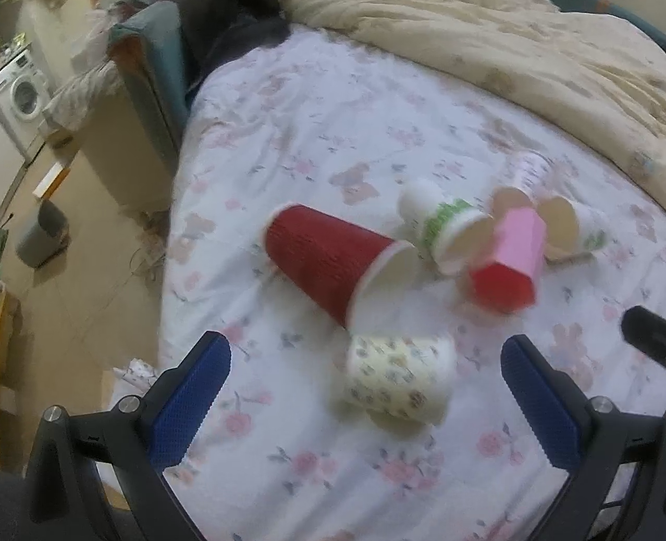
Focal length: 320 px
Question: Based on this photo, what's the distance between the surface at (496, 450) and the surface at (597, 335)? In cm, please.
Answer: 16.4

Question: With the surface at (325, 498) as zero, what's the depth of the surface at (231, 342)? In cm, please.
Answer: 7.3

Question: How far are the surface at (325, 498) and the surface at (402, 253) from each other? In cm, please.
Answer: 20.0

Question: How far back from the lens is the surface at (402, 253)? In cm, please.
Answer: 24.4

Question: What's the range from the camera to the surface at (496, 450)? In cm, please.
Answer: 21.0

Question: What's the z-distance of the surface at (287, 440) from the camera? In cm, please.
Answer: 22.1

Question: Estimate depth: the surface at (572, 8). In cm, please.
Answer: 67.3

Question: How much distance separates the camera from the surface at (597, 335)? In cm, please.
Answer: 24.4

